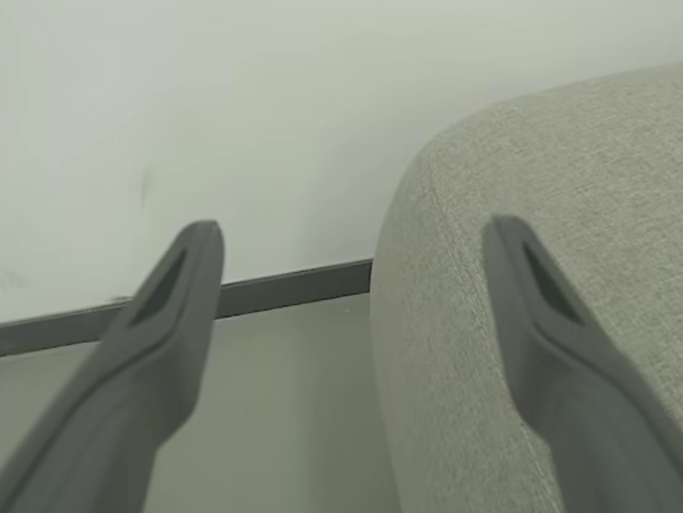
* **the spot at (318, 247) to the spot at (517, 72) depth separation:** 10.3 cm
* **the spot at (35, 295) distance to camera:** 68.9 cm
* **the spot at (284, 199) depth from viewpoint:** 65.3 cm
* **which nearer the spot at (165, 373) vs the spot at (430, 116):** The spot at (165, 373)
